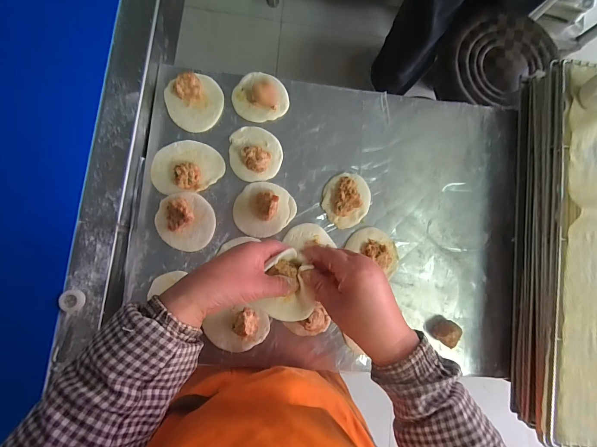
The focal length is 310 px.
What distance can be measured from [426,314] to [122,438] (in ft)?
1.50

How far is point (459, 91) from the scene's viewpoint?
2.425 ft

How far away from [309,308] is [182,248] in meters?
0.25

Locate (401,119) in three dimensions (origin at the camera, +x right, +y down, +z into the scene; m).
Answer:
(0.185, -0.187, 0.554)

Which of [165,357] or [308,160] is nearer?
[165,357]

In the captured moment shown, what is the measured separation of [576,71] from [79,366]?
774 mm

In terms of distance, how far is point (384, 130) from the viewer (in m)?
0.55

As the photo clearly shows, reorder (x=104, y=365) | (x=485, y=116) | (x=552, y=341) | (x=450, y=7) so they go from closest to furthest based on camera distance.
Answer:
(x=104, y=365), (x=552, y=341), (x=485, y=116), (x=450, y=7)

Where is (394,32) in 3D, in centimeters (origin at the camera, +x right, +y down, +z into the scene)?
(32.7, -65.2, 104.7)

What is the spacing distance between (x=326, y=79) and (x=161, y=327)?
54.38 inches

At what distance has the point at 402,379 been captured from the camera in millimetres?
281

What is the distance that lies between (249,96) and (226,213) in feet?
0.67

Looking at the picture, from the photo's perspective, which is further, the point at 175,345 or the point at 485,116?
the point at 485,116

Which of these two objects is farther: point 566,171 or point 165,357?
point 566,171

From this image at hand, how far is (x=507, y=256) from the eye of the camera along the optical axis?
545mm

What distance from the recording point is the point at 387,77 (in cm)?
120.2

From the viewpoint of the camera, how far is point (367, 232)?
0.53 metres

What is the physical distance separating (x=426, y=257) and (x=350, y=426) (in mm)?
294

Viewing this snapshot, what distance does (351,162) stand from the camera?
541 mm

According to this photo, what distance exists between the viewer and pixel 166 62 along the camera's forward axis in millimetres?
555

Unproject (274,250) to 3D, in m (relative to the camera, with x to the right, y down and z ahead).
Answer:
(-0.026, 0.029, 0.334)

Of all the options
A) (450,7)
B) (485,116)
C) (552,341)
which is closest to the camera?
(552,341)

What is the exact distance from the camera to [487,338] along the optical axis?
0.54 meters
